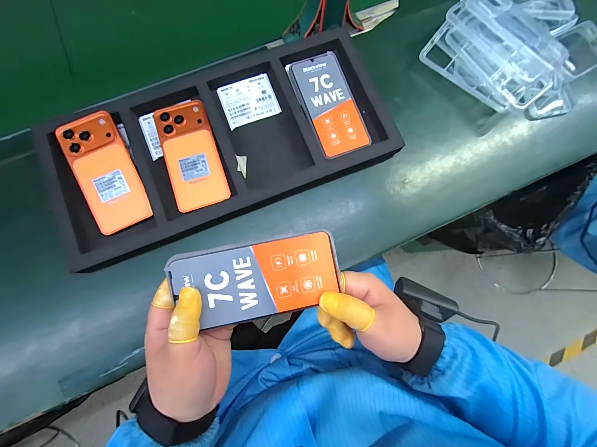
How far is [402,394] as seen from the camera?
11.18 inches

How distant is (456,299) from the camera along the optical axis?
1172mm

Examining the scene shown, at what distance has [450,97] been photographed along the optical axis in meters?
0.45

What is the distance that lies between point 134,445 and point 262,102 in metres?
0.44

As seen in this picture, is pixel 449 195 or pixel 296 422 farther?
pixel 449 195

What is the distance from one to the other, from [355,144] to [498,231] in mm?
413

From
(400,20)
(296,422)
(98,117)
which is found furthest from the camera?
(400,20)

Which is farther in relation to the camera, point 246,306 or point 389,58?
point 389,58

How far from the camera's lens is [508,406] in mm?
258

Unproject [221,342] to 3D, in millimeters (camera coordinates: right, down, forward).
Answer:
(-85, 132, 295)

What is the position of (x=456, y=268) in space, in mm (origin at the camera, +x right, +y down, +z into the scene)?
(692, 197, 1171)

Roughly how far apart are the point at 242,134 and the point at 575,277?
157.0cm

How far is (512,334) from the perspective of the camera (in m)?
1.17

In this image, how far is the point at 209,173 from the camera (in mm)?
390

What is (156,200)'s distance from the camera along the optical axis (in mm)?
368

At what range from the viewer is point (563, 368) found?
1.14m

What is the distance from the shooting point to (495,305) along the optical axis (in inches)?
46.65

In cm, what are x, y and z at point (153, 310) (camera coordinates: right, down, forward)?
(-14.3, 8.6, 26.4)

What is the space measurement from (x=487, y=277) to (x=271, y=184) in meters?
1.22

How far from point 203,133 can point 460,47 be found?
0.43m

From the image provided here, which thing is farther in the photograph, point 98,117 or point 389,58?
point 389,58

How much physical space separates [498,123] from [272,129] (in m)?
0.39

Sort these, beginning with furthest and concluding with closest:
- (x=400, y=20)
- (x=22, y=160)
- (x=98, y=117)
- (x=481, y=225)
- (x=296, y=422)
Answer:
(x=481, y=225), (x=400, y=20), (x=22, y=160), (x=98, y=117), (x=296, y=422)
